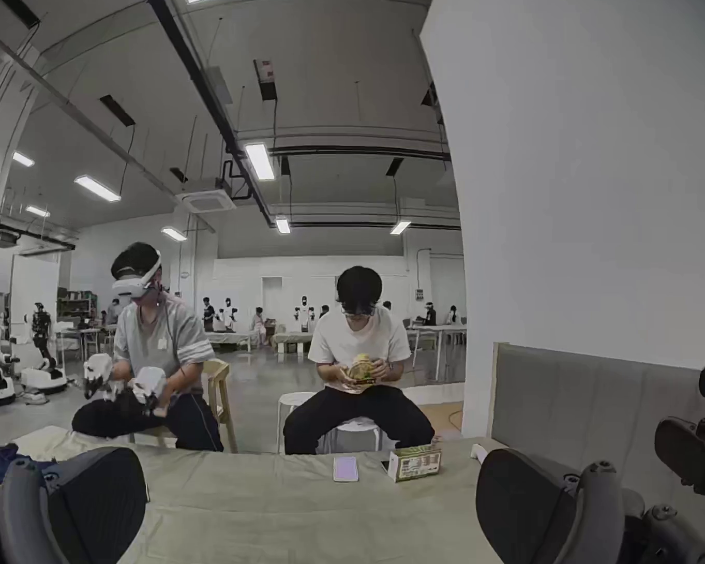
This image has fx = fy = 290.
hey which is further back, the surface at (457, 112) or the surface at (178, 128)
the surface at (178, 128)
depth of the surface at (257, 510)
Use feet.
1.8 ft
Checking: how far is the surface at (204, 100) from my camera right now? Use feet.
9.7 ft
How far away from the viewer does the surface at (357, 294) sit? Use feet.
4.0 ft
